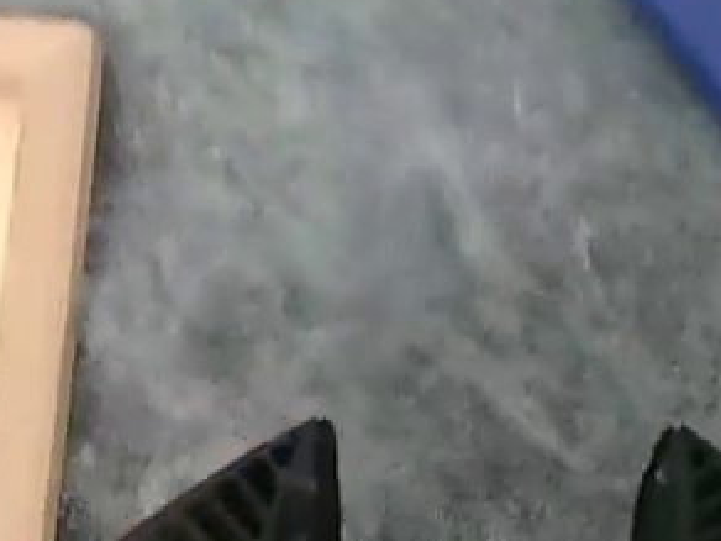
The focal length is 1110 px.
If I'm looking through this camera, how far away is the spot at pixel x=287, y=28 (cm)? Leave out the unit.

18.9

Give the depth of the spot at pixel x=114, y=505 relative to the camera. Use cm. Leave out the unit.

17.1

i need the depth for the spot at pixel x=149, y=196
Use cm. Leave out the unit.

18.1

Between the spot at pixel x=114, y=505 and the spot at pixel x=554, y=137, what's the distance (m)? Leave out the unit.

0.092

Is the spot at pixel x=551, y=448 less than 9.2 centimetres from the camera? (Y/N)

N

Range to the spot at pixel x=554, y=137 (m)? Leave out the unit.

0.188

